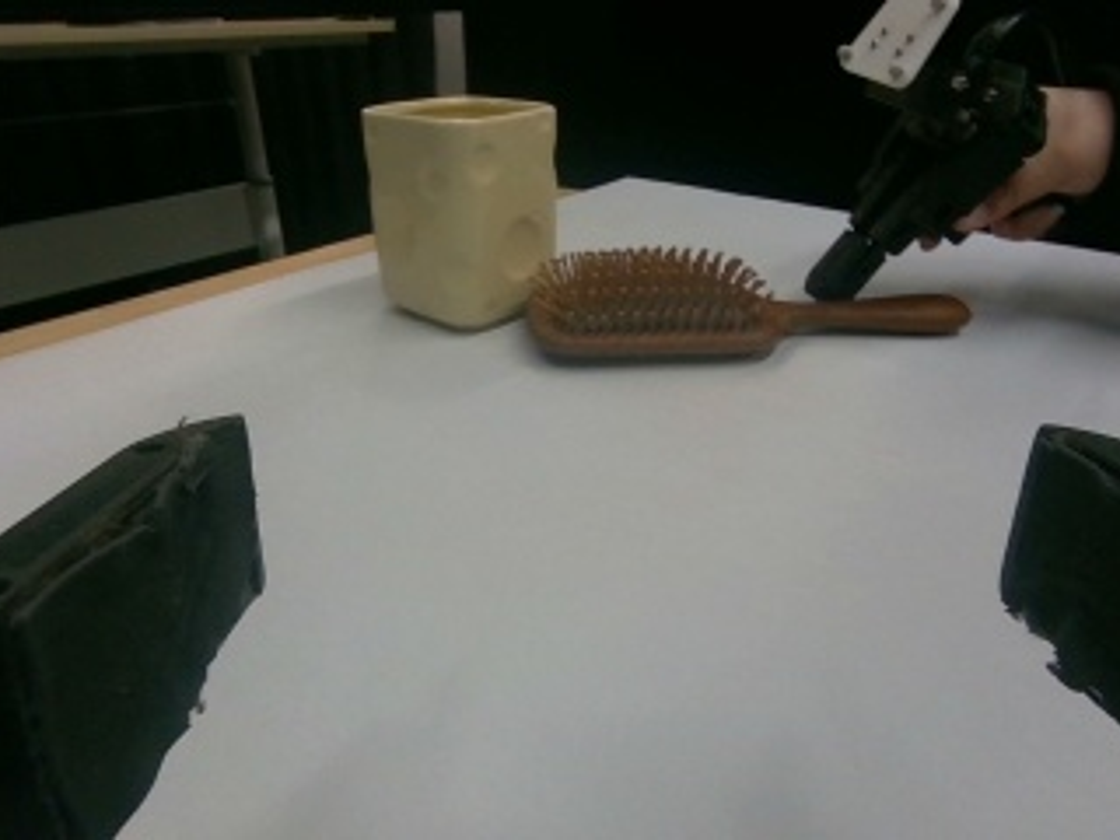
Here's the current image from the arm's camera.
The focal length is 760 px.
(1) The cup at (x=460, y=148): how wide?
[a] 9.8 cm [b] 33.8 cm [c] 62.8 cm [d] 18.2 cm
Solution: [a]
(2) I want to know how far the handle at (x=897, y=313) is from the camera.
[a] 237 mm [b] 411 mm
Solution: [b]
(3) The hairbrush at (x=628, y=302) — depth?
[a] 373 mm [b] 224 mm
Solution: [a]
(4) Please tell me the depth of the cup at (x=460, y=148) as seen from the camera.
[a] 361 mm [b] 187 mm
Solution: [a]
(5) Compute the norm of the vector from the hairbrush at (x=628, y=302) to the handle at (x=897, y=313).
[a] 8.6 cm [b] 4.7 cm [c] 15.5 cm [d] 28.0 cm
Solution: [c]
